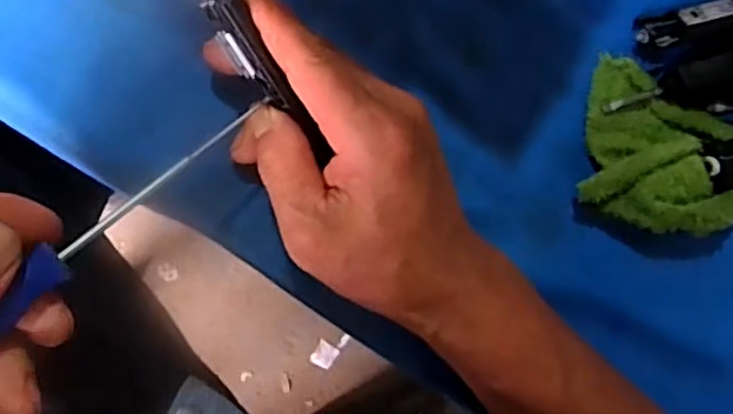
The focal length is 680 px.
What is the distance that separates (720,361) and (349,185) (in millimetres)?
240

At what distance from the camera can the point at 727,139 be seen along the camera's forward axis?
13.86 inches

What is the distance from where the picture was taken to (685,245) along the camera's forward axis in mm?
375

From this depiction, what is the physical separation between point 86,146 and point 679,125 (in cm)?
29.8

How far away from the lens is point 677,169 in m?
0.339

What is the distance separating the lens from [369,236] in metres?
0.268

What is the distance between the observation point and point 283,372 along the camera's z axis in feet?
3.192

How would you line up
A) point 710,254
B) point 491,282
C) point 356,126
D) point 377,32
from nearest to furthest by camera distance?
point 356,126 → point 491,282 → point 377,32 → point 710,254

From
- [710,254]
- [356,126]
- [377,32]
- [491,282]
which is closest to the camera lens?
[356,126]

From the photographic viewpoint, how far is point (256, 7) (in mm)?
265

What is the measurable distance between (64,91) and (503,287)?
0.220 m

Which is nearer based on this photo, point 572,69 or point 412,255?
point 412,255

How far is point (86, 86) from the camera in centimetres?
30.8

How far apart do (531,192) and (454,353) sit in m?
0.100

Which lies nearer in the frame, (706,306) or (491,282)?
(491,282)

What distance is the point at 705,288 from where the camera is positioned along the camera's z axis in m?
0.380

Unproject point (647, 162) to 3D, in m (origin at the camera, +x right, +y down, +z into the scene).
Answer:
(0.133, -0.022, 0.337)

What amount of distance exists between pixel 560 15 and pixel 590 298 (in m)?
0.144

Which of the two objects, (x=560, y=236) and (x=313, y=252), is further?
(x=560, y=236)

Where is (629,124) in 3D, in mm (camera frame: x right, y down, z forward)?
(133, -44, 358)

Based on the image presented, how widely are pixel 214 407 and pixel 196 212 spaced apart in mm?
129

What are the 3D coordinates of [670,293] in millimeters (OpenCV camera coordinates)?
(156, 43, 375)

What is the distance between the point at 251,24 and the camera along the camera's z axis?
26.5cm
